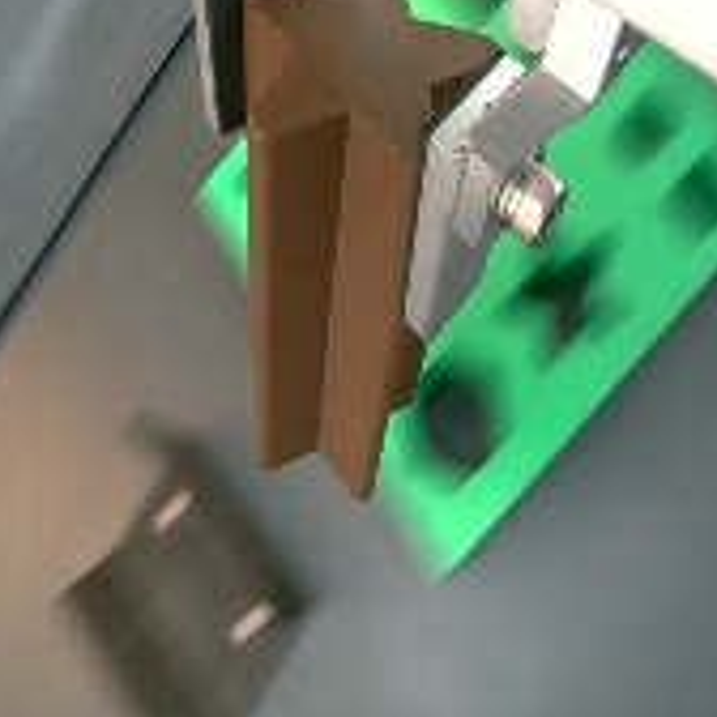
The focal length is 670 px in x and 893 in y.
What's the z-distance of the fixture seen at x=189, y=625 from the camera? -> Looks like 41.8 centimetres.
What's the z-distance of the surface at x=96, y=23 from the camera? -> Looks like 46.6 centimetres.
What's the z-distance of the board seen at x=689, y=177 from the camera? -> Looks like 36.1 centimetres.
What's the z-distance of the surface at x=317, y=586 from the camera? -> Looks like 41.2 centimetres.
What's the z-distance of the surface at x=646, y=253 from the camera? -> Looks like 35.2 centimetres.
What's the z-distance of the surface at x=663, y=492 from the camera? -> Looks like 38.0 centimetres.
